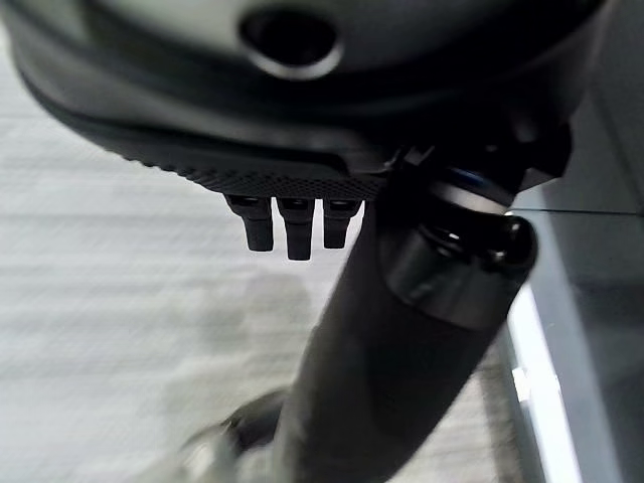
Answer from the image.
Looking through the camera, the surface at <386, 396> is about 7.5 cm away.
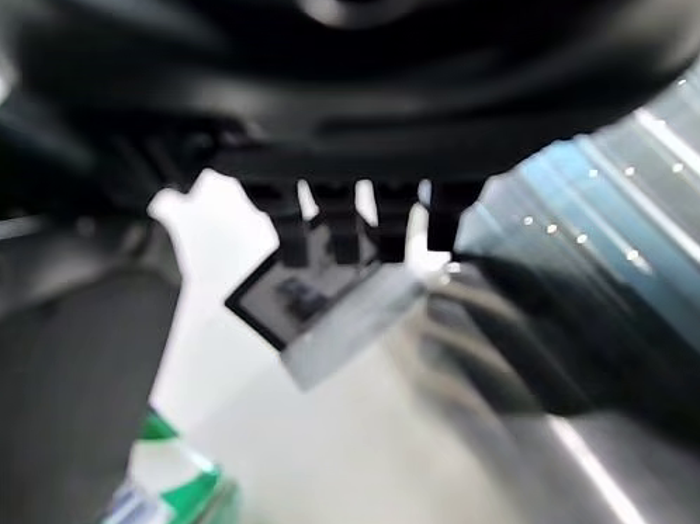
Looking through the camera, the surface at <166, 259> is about 7.4 cm away.
